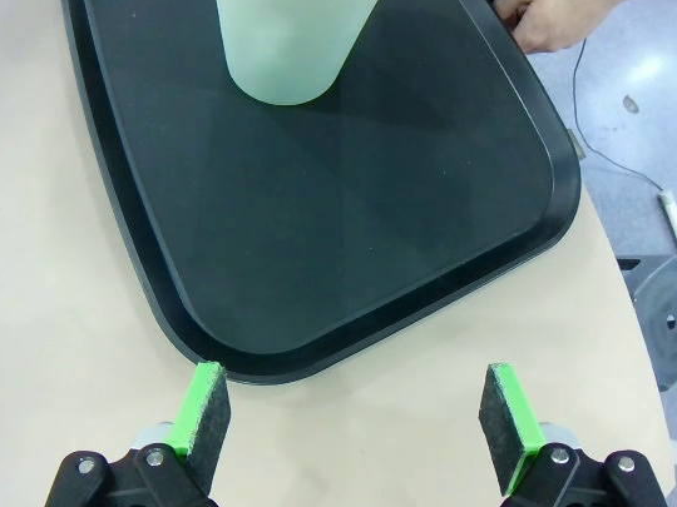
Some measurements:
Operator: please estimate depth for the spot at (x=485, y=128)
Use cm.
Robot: 27.0 centimeters
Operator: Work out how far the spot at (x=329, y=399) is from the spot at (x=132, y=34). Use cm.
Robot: 24.8 centimeters
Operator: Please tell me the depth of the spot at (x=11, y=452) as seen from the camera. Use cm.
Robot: 19.2 centimeters
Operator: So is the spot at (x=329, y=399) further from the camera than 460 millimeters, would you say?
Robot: no
